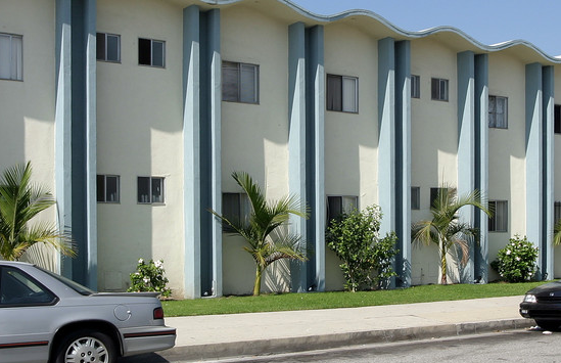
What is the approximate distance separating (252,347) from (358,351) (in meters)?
1.53

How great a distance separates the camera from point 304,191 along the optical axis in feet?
71.0

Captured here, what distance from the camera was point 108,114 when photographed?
19.4 m

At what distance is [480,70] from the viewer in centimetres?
2569

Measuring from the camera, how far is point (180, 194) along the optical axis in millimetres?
20156

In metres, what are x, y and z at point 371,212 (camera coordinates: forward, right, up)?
(22.68, 2.34, -0.79)

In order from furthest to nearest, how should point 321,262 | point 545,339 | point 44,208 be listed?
point 321,262 → point 44,208 → point 545,339

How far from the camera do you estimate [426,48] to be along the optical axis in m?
24.8

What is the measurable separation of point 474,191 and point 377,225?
4227 millimetres

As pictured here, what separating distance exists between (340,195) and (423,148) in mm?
3232

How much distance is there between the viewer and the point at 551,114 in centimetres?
2719

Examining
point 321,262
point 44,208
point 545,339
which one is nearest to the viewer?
point 545,339

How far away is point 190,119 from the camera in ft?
65.4

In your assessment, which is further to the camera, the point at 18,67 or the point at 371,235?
the point at 371,235

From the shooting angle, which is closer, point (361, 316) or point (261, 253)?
point (361, 316)

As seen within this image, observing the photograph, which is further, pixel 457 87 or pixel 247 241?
pixel 457 87

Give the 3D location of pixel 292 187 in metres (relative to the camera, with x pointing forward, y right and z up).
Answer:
(21.64, 0.30, -0.15)

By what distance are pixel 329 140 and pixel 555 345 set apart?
10.7 meters

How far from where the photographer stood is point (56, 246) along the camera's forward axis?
58.7ft

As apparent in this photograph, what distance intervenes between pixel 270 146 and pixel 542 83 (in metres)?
10.4

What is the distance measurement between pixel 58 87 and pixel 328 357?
30.4 ft

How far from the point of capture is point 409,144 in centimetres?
2350

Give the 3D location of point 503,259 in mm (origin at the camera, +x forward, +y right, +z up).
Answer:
(25444, 6471, -2257)
